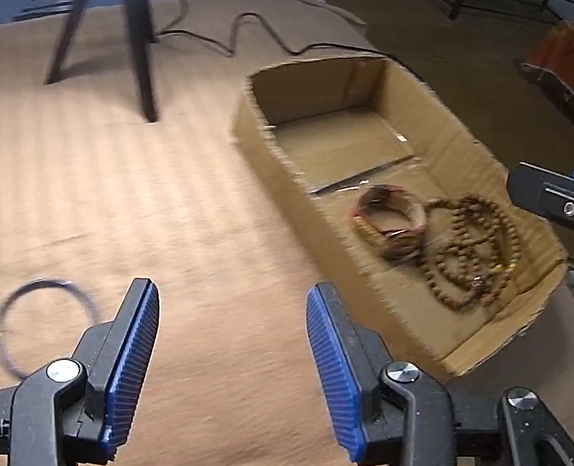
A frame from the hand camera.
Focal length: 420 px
Report the depth value at the spot at pixel 30,20. Seen from the camera, the spot at pixel 30,20 lies at a depth of 15.0 in.
depth from camera for the spot at pixel 284,376 The spot at pixel 284,376 sits 9.7 in from the camera.
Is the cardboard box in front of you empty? No, it holds some items.
Please report the distance between the lens and the spot at pixel 561,338. Along the camera's viewing axis, the spot at pixel 561,338 is 12.3 in out.
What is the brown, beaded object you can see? A string of beads
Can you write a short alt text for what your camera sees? A gripper with blue-lined fingers reaches over a table holding a dark ring and an open cardboard box of jewelry.
Give me the range from the camera to the point at pixel 65,190. The camera's distance to the point at pixel 65,190 comes out to 11.0 in.
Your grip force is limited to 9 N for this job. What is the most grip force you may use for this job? You may use at most 9 N of grip force.
